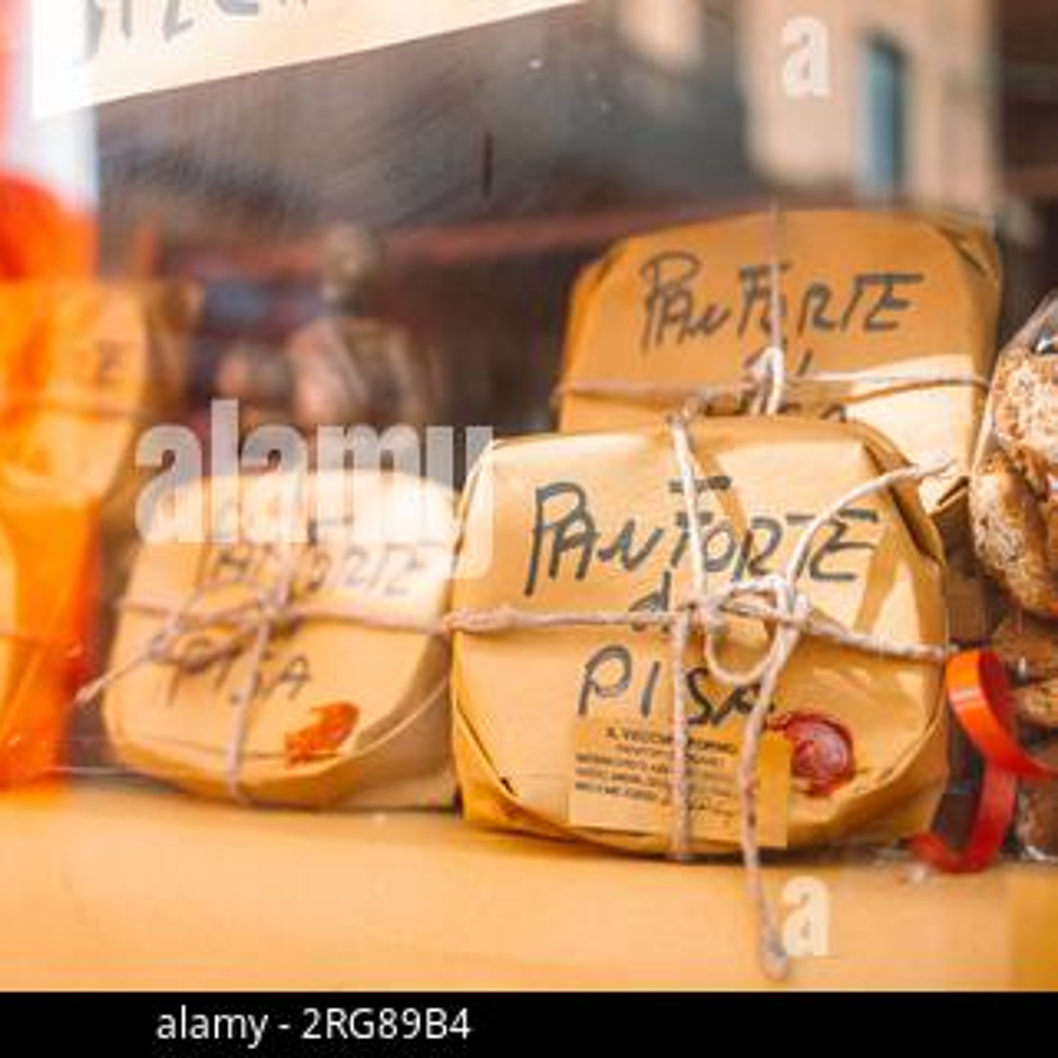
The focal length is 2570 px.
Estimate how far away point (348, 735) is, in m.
0.883
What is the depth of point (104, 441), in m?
1.018
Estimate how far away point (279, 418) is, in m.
1.009
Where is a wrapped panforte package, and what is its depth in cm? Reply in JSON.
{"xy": [702, 636], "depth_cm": 79.4}
